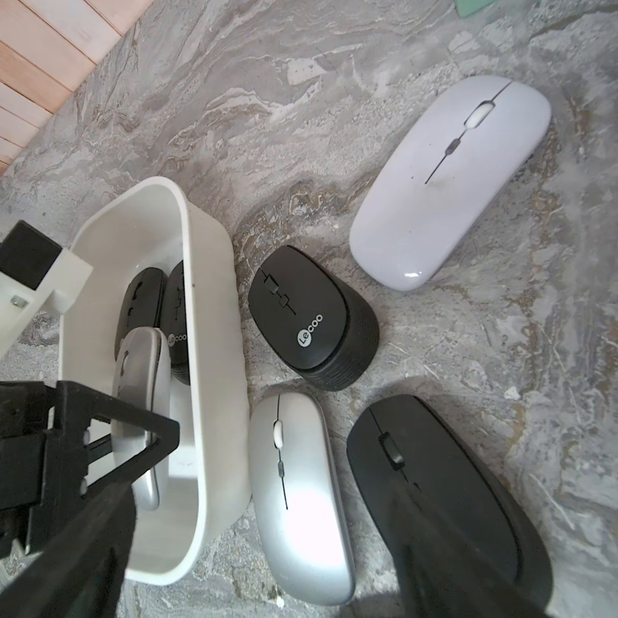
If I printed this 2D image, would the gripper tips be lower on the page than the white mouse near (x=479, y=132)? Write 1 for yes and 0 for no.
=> 1
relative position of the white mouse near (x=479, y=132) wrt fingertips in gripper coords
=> 106 mm right / 83 mm up / 126 mm forward
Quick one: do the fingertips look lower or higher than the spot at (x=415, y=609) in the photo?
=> higher
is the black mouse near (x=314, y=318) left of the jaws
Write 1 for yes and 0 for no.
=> 0
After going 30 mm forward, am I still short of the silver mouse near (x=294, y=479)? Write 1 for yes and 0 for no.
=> 1
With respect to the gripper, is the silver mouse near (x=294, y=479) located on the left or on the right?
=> right
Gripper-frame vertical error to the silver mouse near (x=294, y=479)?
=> 88 mm down
